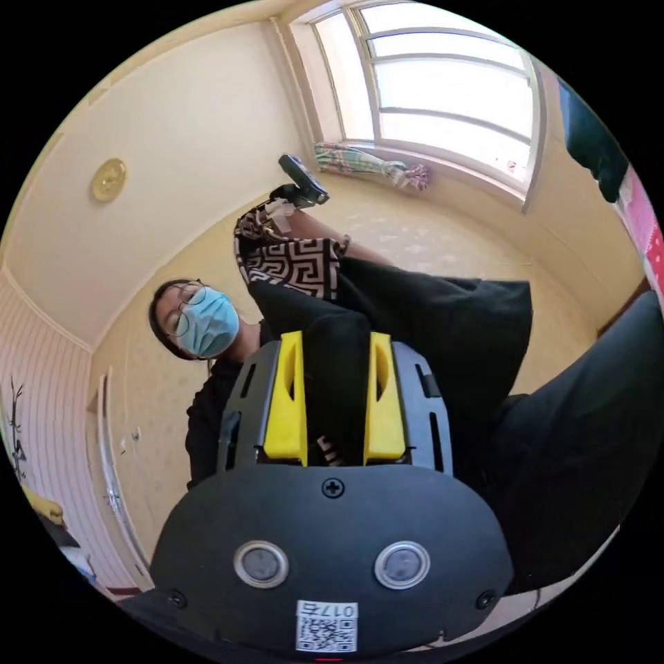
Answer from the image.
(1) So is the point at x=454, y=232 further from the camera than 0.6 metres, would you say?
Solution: Yes
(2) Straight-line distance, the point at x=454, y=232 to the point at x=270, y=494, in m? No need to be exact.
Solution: 1.37 metres
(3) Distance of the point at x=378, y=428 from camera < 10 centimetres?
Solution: Yes
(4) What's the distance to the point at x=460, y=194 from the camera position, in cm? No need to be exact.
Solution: 93 centimetres
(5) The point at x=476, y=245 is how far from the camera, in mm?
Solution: 854 millimetres
